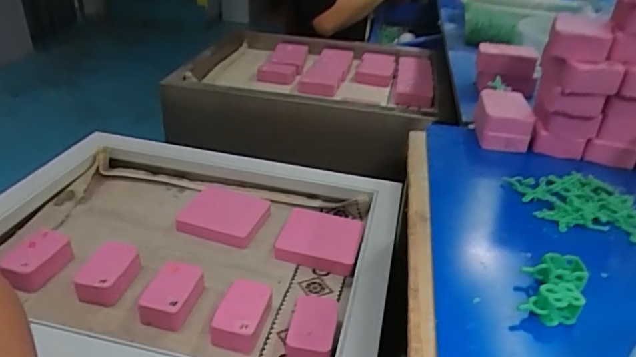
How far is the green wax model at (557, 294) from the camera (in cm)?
29.9
